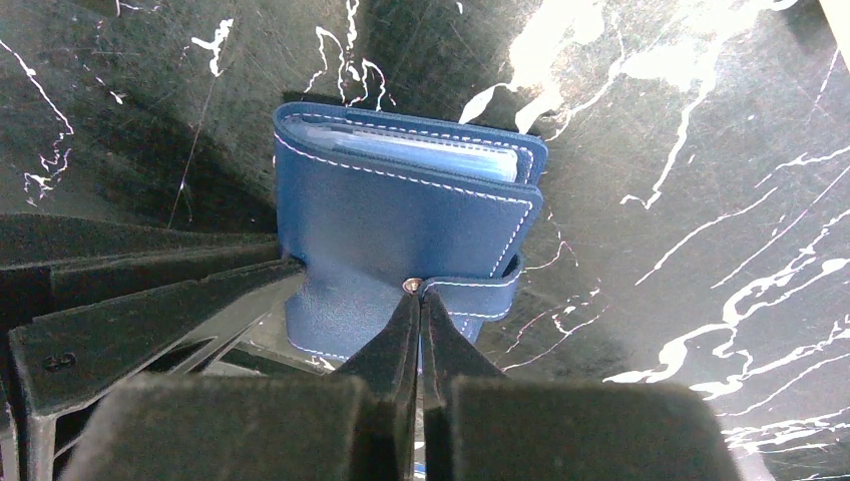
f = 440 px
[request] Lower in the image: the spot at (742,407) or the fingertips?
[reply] the spot at (742,407)
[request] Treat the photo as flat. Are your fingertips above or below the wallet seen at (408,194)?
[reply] below
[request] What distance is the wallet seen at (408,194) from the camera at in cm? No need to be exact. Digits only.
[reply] 12
